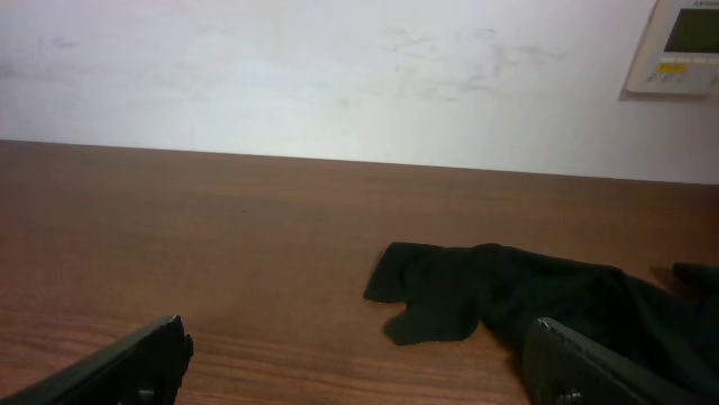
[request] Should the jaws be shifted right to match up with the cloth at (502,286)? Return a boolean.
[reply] true
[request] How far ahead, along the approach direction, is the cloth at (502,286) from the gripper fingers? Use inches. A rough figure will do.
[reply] 8 inches along the approach axis.
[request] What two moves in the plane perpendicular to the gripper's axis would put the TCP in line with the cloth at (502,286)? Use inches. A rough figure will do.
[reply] It's 5 inches right and 5 inches down.
